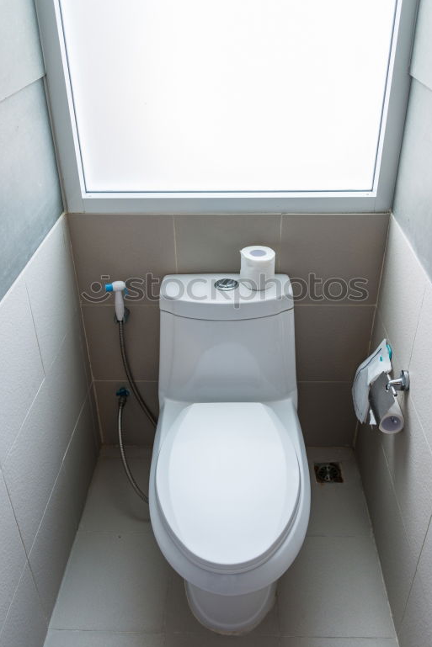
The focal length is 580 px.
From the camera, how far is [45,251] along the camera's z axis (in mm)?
1468

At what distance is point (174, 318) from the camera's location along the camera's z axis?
1.63m

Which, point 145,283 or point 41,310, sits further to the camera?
point 145,283

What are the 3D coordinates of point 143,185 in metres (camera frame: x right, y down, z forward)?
(-0.20, -0.39, 1.62)

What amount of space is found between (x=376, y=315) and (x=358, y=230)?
0.96 feet

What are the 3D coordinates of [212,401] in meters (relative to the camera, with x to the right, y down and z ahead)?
(-0.01, 0.23, 1.72)

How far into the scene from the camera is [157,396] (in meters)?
1.96

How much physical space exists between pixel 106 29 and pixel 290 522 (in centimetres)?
127

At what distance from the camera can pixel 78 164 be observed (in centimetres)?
156

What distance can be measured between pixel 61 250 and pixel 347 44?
92 centimetres

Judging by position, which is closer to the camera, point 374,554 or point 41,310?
point 41,310

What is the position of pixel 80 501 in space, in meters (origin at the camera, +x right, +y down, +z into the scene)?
(-0.42, 0.56, 1.86)

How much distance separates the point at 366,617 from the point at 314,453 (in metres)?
0.58

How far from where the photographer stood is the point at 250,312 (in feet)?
5.28

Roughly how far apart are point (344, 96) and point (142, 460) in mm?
1348

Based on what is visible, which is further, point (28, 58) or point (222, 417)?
point (222, 417)

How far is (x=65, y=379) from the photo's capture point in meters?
1.68

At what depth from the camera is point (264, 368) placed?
1.68 meters

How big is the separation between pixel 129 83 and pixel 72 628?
144cm

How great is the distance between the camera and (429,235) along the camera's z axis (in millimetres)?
1283

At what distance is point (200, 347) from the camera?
1.65 metres
